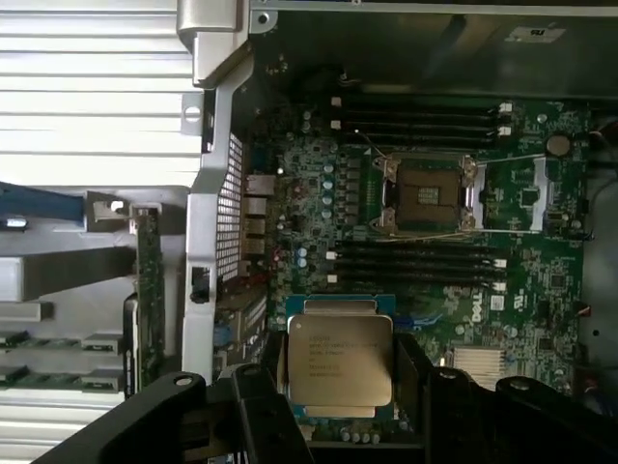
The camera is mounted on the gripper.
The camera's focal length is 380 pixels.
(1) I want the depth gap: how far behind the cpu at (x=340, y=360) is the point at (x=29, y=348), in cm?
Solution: 23.2cm.
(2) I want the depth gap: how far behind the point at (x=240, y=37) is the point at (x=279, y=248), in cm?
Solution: 14.9cm.
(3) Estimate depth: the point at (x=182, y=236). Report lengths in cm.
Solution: 37.7cm.
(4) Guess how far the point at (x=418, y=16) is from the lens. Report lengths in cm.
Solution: 20.5cm.
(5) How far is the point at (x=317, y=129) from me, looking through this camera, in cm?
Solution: 35.4cm.
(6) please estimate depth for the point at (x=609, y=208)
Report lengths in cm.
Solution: 35.0cm.
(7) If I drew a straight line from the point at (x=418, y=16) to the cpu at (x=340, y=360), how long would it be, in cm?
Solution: 18.5cm.
